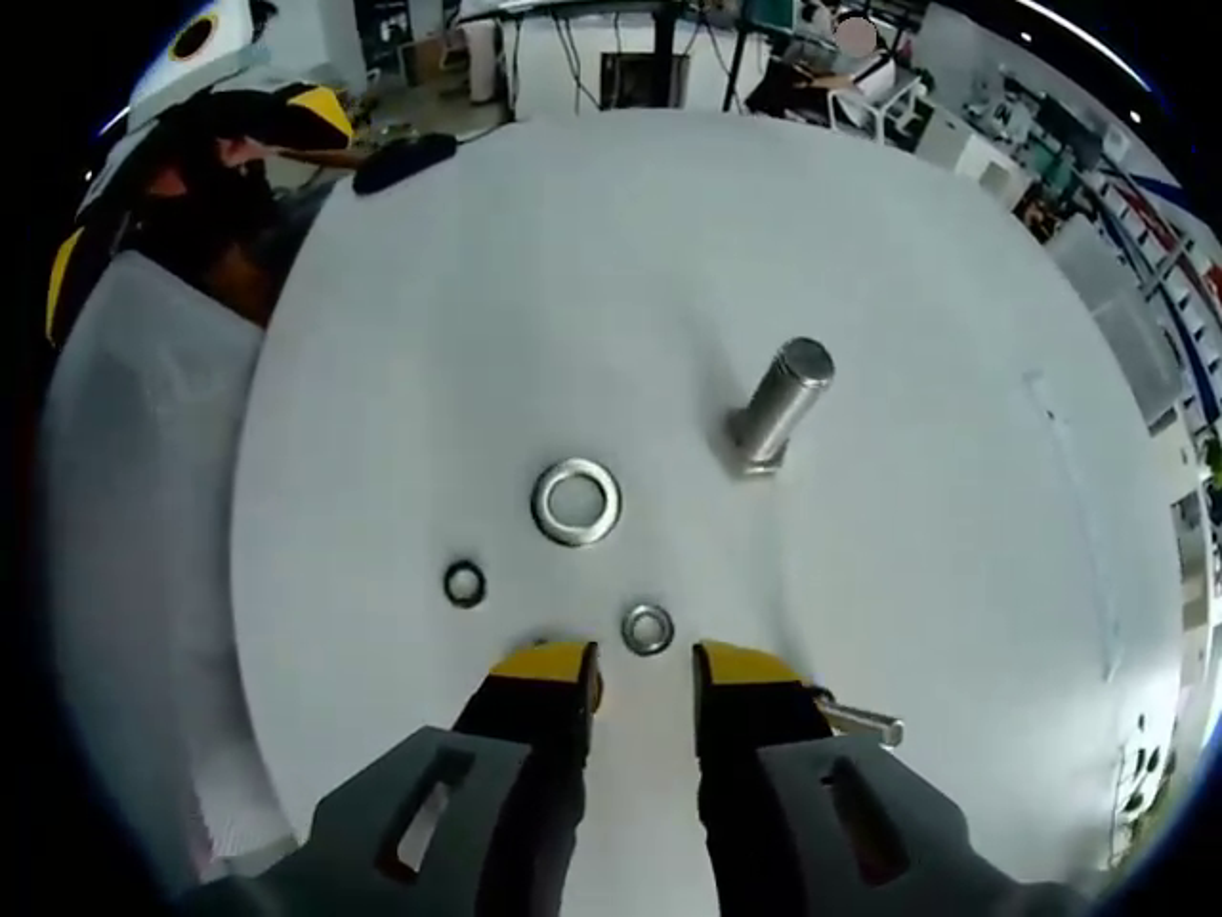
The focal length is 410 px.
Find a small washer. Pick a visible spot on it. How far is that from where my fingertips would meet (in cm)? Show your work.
Where the fingertips would meet: pixel (639, 652), depth ≈ 12.5 cm
Small washer: pixel (642, 616), depth ≈ 14.1 cm
Ahead = object depth - fingertip depth = 14.1 - 12.5 = 1.6 cm
Right of the fingertips ≈ 0.1 cm
Down from the fingertips ≈ -0.8 cm
Total distance = sqrt(ahead^2 + right^2 + down^2) = sqrt(1.6^2 + 0.1^2 + (-0.8)^2) = 1.8 cm
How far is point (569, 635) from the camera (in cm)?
13.7
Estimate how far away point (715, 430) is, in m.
0.171
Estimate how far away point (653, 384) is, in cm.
17.9
